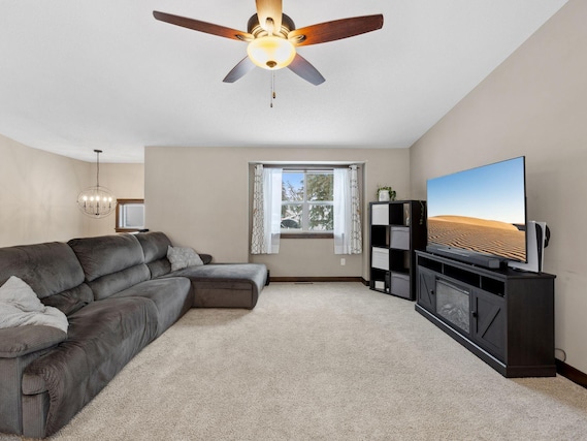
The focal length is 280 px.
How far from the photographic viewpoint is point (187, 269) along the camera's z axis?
426cm

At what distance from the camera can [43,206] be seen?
556cm

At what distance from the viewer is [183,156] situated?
5.00 m

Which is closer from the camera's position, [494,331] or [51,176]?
[494,331]

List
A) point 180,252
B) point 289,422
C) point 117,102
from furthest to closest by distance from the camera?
point 180,252
point 117,102
point 289,422

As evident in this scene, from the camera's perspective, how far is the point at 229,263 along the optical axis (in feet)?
15.7

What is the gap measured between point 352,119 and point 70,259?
3.52 metres

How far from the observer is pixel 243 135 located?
14.5 ft

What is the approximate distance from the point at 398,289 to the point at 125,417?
3.63 meters

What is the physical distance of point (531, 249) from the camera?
7.06ft

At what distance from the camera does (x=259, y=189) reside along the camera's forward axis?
5146 millimetres

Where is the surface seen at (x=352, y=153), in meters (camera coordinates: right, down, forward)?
(1.05, -1.19, 5.01)

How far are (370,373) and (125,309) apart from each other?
204 cm

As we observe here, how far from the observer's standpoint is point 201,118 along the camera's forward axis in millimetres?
3794

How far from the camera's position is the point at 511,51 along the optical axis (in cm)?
247

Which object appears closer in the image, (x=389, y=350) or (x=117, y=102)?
(x=389, y=350)

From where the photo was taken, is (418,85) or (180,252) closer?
(418,85)

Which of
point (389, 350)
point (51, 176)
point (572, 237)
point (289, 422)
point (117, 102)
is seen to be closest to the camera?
point (289, 422)

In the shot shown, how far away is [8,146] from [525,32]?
7.02 m

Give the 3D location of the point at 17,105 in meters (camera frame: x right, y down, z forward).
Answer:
(-3.33, -1.38, 3.46)

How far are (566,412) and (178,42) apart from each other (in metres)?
3.74

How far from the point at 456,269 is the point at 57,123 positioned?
5.47 metres

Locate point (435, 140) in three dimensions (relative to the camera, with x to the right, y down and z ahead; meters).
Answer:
(2.02, -1.12, 3.98)
